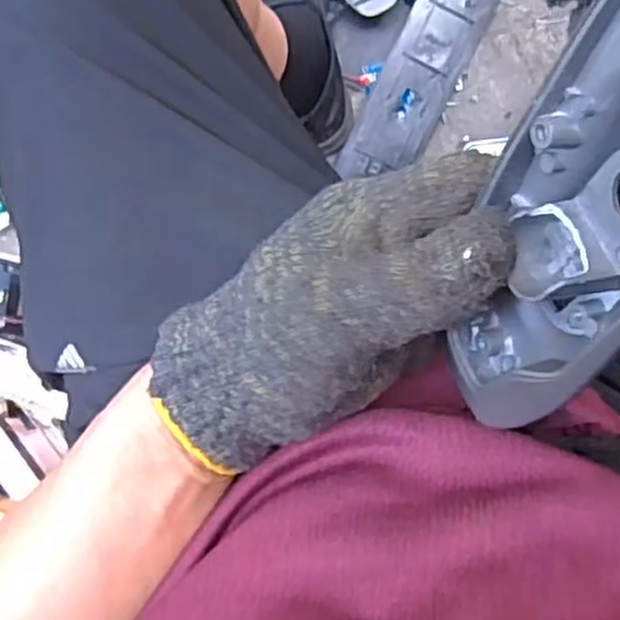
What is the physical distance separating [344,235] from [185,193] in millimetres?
121

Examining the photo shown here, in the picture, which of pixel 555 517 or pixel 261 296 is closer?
pixel 261 296

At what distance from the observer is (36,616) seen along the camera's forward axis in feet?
0.939

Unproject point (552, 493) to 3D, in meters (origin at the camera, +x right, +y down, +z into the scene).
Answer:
(0.089, 0.066, 0.294)

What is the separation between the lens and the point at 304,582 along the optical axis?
0.280 m

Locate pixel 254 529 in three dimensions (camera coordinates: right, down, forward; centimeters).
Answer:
(-1.9, 7.7, 29.3)

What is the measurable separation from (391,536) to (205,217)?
16.3 cm

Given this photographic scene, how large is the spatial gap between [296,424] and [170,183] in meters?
0.136

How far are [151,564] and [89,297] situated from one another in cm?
13.0

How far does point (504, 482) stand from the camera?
29.7 cm

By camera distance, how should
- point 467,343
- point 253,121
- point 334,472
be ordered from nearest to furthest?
1. point 467,343
2. point 334,472
3. point 253,121

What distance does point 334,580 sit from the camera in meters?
0.279

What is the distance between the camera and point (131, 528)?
0.289 metres

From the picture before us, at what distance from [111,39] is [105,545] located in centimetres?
19.9

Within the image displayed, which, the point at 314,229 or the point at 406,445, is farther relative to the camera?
the point at 406,445

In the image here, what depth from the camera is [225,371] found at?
0.261m

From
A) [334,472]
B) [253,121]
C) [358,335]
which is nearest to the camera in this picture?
[358,335]

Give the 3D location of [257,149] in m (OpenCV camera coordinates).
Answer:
(-0.024, -0.075, 0.358)

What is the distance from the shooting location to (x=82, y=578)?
0.945 feet

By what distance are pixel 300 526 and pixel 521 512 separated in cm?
8.0

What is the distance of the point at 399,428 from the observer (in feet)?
1.002

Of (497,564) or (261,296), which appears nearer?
(261,296)

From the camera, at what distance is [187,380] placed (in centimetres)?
27.1
